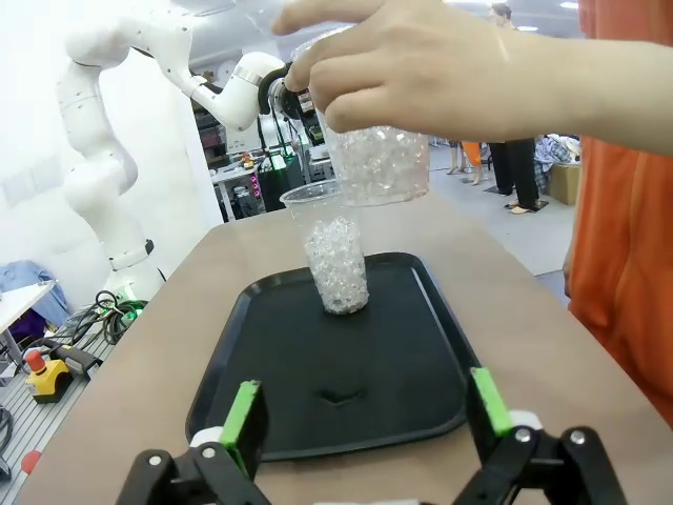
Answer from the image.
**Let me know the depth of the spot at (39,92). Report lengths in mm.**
1591 millimeters.

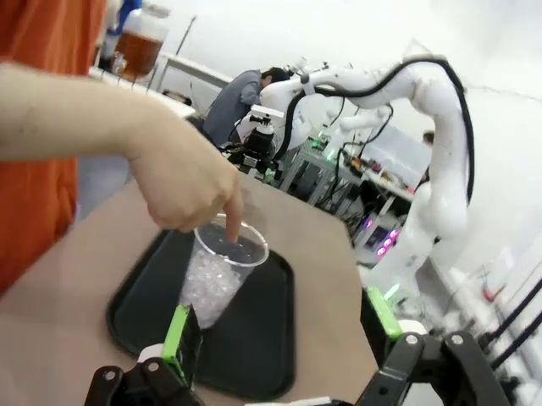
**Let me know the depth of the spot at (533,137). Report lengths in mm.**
2267 millimeters.

